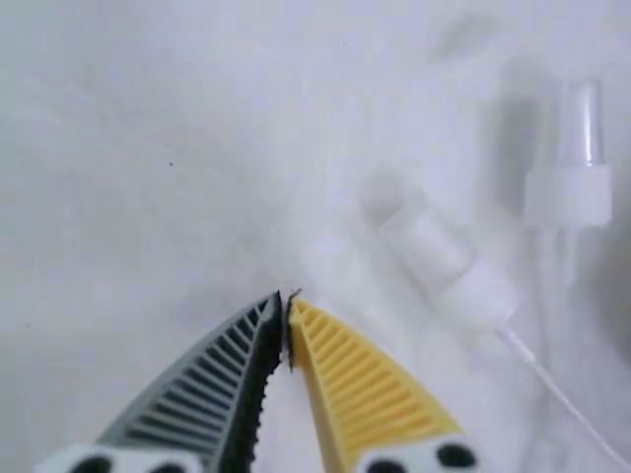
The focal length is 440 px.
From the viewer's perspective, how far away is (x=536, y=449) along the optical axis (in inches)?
5.63

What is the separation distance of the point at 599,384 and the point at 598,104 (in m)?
0.088

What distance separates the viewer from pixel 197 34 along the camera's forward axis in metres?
0.137

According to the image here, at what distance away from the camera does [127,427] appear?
0.084 metres

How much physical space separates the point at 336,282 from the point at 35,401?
10.1cm

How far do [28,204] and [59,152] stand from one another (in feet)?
0.062

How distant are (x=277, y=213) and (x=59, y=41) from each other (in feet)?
0.277

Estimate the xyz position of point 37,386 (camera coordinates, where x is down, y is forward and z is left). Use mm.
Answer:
(46, 139, 87)

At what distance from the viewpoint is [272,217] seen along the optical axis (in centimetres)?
13.8

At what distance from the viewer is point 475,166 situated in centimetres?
13.8

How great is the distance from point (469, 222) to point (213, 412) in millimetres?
93

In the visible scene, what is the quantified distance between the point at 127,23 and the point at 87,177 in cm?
4.9

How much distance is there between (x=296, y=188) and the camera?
0.138m

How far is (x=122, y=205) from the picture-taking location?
13.8 cm

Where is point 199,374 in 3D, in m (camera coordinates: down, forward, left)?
(0.030, 0.097, 0.026)

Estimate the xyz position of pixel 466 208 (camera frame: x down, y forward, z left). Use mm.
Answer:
(-9, 138, -46)

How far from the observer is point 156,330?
13.9cm

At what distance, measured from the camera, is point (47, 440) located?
13.8 centimetres
